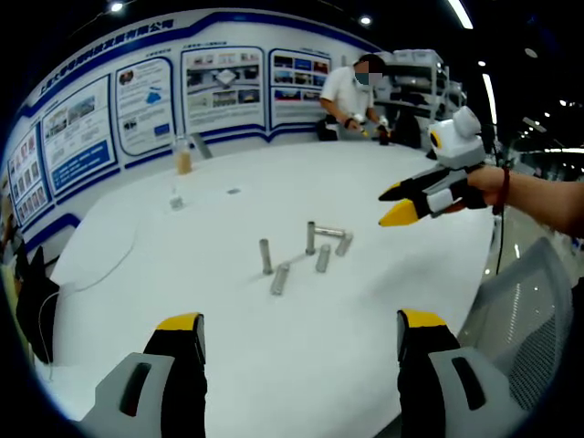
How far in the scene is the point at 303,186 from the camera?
56.6 centimetres

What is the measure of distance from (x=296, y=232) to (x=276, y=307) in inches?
6.66

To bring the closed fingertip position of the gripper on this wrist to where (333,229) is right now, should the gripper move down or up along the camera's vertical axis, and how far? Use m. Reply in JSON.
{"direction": "up", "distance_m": 0.048}

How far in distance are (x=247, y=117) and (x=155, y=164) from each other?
3.900ft

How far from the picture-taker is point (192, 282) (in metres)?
0.259

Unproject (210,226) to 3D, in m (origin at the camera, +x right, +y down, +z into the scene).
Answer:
(-0.187, 0.006, 0.390)

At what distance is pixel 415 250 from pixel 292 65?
2.562m

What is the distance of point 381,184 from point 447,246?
1.095 feet

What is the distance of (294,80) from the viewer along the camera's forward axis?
6.461 ft

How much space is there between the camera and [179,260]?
0.297 m

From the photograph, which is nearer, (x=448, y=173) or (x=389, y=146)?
(x=448, y=173)

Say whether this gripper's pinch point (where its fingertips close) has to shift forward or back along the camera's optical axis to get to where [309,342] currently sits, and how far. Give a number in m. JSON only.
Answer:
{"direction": "forward", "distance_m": 0.073}

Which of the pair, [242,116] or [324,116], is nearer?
[242,116]

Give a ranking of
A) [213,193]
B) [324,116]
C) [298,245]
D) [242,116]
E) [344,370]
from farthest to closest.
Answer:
[324,116] > [242,116] > [213,193] > [298,245] > [344,370]

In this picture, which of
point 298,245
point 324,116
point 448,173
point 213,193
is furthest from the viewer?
point 324,116

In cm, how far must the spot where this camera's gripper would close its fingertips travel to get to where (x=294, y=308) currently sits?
12.4

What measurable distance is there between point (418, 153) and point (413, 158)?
0.979 feet

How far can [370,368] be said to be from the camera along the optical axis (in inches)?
6.06

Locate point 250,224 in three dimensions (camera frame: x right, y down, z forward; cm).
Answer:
(-9.6, 0.2, 39.4)

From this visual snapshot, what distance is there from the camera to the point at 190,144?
1.774m

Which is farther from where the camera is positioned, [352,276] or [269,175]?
[269,175]

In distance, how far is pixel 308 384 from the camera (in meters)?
0.145

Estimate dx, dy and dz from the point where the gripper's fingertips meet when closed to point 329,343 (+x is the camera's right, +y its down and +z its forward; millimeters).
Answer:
(34, 76, 70)

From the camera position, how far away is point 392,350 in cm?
16.7

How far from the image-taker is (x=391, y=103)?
194.2cm

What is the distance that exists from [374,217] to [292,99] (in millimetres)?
2324

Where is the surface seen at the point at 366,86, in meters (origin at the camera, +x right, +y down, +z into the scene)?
(0.542, -1.074, 1.162)
